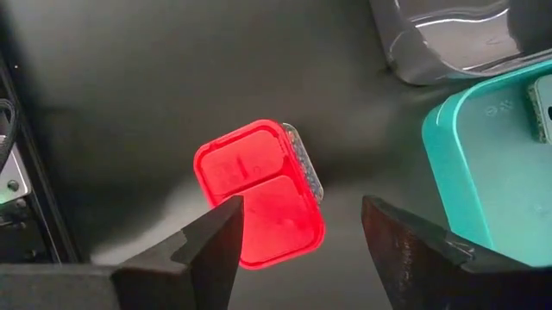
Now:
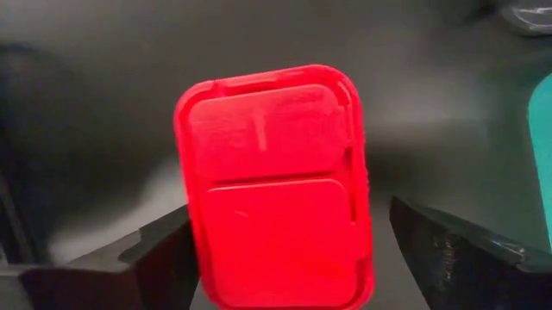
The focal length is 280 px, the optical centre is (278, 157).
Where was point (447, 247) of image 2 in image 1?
on the gripper
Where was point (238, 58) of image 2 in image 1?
[227, 109]
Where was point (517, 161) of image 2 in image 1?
[423, 167]
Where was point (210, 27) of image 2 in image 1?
[206, 89]
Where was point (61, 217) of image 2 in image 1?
[101, 233]
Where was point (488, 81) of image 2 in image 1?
[396, 115]
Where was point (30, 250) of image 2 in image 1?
[78, 260]
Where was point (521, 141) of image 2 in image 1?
[423, 153]
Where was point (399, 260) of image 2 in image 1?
[353, 244]
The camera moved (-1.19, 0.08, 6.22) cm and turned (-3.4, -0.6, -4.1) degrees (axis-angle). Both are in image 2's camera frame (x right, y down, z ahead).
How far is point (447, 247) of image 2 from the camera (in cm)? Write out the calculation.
Same point in image 1: it moves with the camera, so can't triangulate
Depth ~ 7.5 cm
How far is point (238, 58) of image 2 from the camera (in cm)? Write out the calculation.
Same point in image 1: (227, 109)
Lens distortion: small
With the camera's turn undone = (227, 109) rotated by (3.4, 0.6, 4.1) degrees = (234, 88)
Disparity in y = 88 - 58 = 30 px
Pixels from centre = 88 - 157 = -69 px
Depth = (focal length * move down - pixels from centre * move ahead) / disparity = (280 * 0.08 - (-69) * 6.22) / 30 = (22.4 - (-429.18)) / 30 = 451.58 / 30 = 15.1 cm
